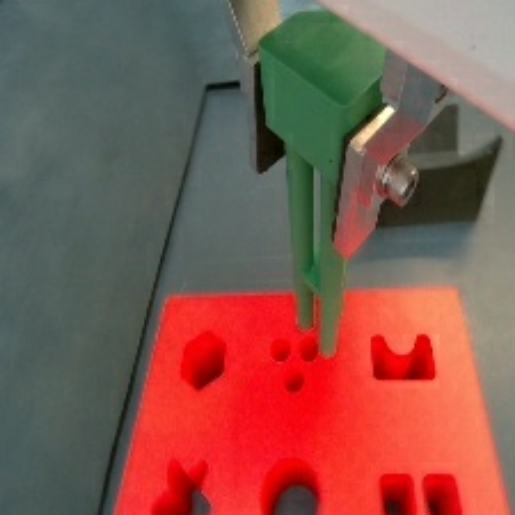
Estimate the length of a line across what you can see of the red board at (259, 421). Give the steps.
Real size ~ 22.8 cm
Opposite edges: (138, 421), (486, 421)
Size in the image = 486 - 138 = 348 px
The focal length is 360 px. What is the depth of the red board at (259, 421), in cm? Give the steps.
Distance = focal length * real size / size in the image = 360 * 22.8 / 348 = 23.6 cm
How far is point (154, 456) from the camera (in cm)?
23.3
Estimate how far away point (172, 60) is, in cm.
49.3
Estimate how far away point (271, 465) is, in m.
0.222
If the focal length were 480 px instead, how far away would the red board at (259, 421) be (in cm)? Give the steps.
Distance = focal length * real size / size in the image = 480 * 22.8 / 348 = 31.4 cm
